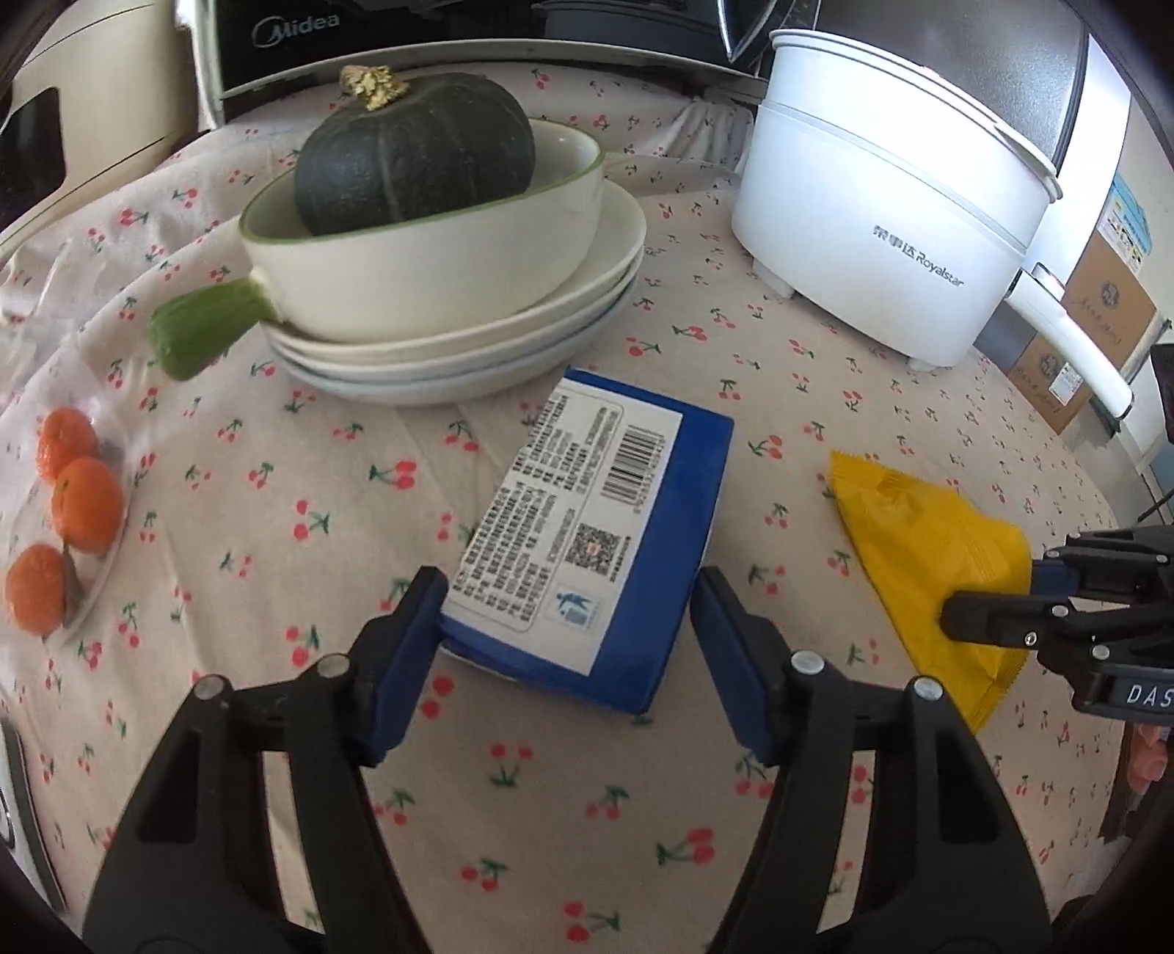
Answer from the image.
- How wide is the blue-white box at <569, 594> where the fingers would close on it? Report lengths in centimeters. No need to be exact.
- 6 cm wide.
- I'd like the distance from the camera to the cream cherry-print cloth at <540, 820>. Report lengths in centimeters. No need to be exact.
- The depth is 9 cm.
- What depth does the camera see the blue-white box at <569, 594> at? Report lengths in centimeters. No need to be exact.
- Roughly 11 cm.
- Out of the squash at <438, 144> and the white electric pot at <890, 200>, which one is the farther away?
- The white electric pot, by depth.
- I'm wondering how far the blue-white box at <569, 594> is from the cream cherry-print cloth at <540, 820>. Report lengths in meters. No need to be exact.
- Looks like 0.06 m.
